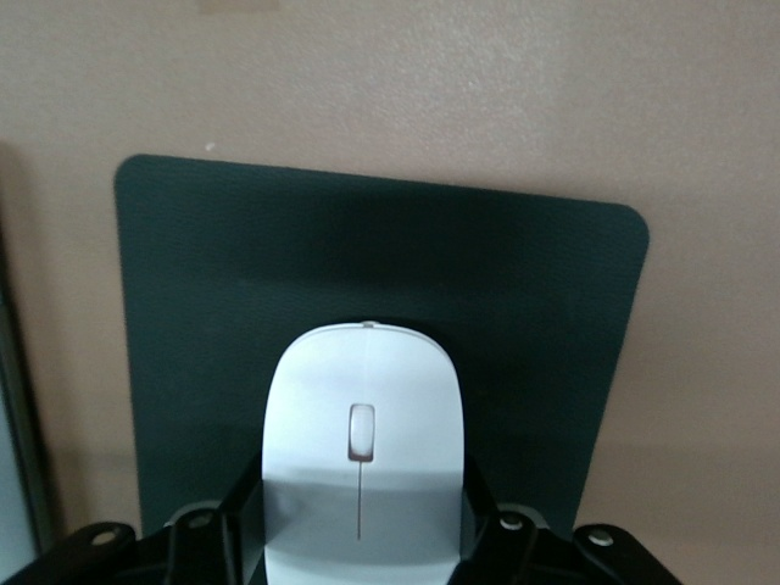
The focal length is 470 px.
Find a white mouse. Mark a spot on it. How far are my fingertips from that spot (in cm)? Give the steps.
Where the fingertips would meet: pixel (364, 476), depth ≈ 16.4 cm
White mouse: pixel (362, 416), depth ≈ 14.1 cm
Ahead = object depth - fingertip depth = 14.1 - 16.4 = -2.3 cm
Right of the fingertips ≈ 0.1 cm
Down from the fingertips ≈ -2.7 cm
Total distance = sqrt(ahead^2 + right^2 + down^2) = sqrt((-2.3)^2 + 0.1^2 + (-2.7)^2) = 3.5 cm
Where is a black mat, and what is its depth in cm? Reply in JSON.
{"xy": [184, 306], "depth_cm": 15.5}
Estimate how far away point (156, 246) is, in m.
0.150
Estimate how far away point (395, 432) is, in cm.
14.1
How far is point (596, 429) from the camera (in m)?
0.158
